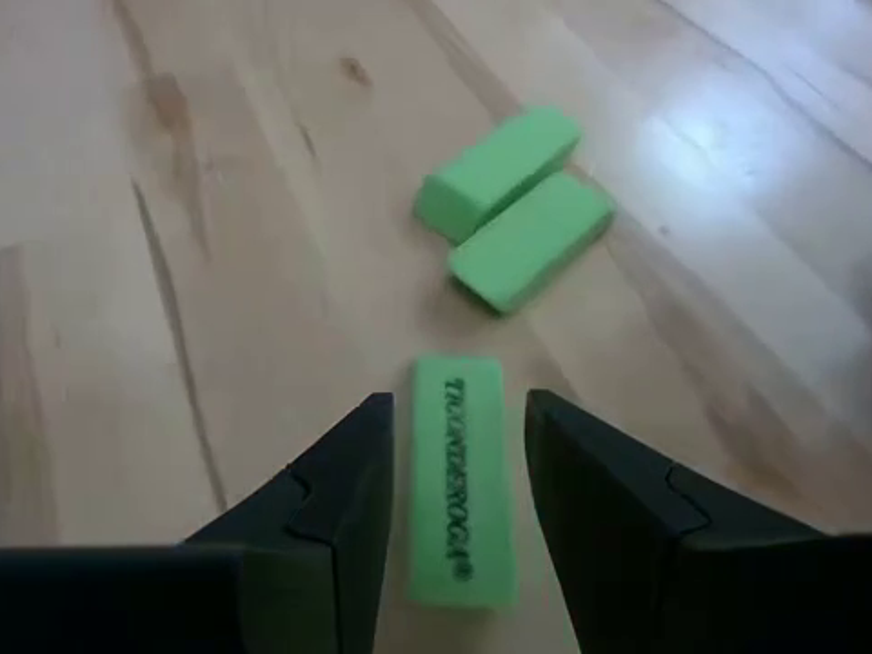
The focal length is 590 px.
Estimate the width of the light-green eraser block at (540, 233): is it below 4.7 cm? Yes or no?
yes
Could you work out how the green eraser at (476, 184) must move to reach the light-green eraser block at (540, 233), in terms of the camera's left/right, up/down and forward/back?
1.6 cm to the right, then 1.5 cm down, then 0.9 cm back
